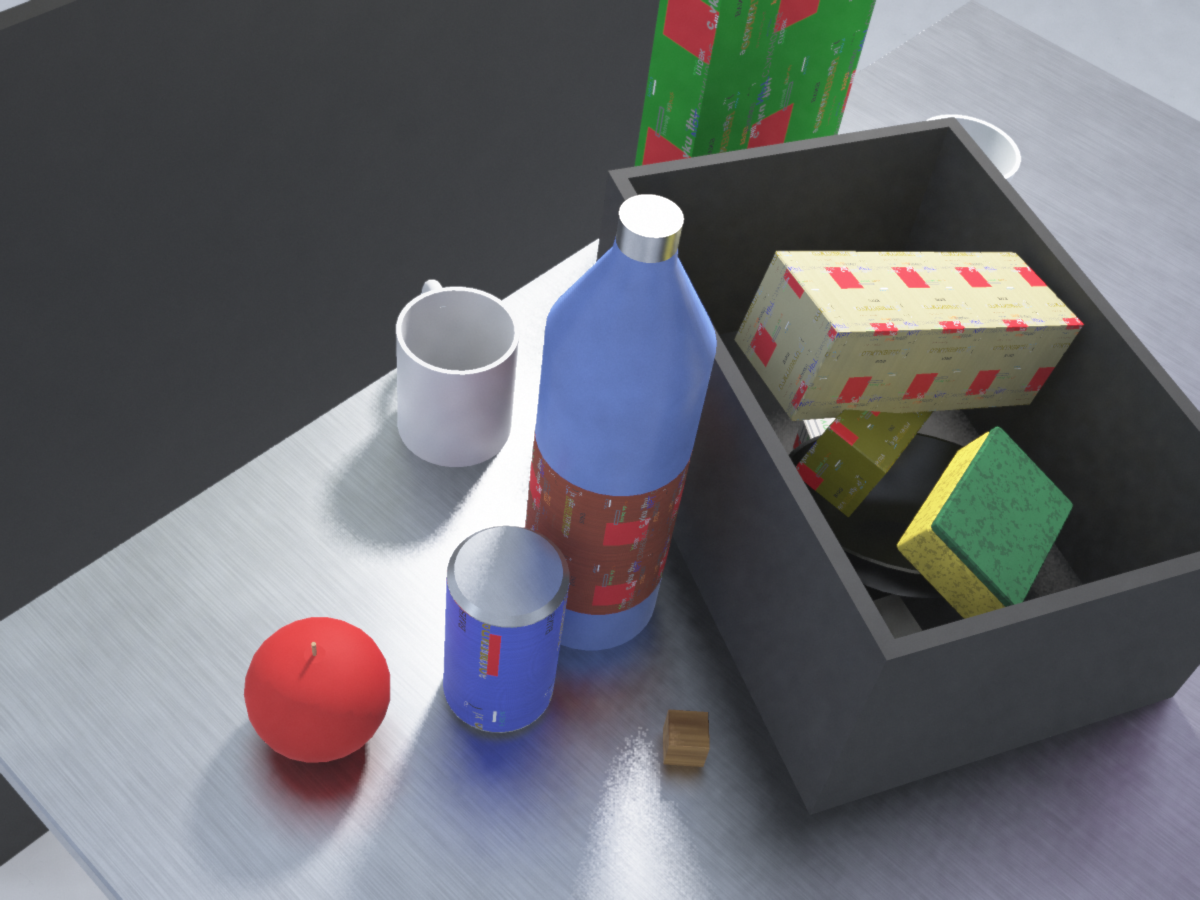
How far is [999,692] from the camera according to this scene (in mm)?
754

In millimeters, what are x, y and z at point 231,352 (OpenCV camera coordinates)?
(-378, -100, 1411)

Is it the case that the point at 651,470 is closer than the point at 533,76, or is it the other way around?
the point at 651,470

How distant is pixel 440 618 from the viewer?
854 millimetres

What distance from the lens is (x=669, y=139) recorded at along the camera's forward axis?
1.028m

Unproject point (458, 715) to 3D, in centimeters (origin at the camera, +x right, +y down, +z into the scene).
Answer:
(-8.3, 15.5, 80.5)

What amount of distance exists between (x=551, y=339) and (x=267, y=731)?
26.5 centimetres

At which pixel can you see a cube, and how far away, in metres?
(686, 738), 0.791 metres

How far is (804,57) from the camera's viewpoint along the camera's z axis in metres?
1.046

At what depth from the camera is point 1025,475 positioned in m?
0.779

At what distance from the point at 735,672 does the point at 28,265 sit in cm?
69.6

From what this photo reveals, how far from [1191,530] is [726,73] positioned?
44.2cm

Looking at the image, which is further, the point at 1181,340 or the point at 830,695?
the point at 1181,340

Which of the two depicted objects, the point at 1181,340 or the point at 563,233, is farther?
the point at 563,233

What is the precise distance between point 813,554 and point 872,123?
638 millimetres

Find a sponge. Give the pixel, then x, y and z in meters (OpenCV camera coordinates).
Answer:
(986, 526), at (0.208, 0.041, 0.742)

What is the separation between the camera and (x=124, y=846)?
741 mm

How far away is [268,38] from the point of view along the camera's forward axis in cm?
119.7

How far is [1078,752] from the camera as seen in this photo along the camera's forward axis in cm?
83.9
